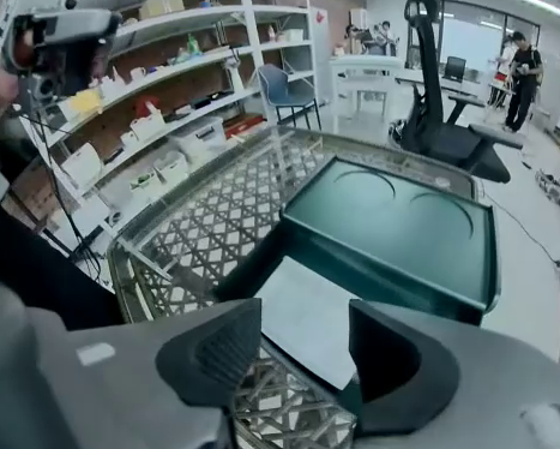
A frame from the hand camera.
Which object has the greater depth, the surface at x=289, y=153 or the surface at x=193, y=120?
The surface at x=193, y=120.
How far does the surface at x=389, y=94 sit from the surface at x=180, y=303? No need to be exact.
78 inches.
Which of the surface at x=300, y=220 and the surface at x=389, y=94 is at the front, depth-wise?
The surface at x=300, y=220.
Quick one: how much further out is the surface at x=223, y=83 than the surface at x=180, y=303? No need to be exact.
64 inches.
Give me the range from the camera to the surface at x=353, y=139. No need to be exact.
16 inches.
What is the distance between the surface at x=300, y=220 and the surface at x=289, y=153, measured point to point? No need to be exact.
12 inches.
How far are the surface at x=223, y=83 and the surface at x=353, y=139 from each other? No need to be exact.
91 inches.
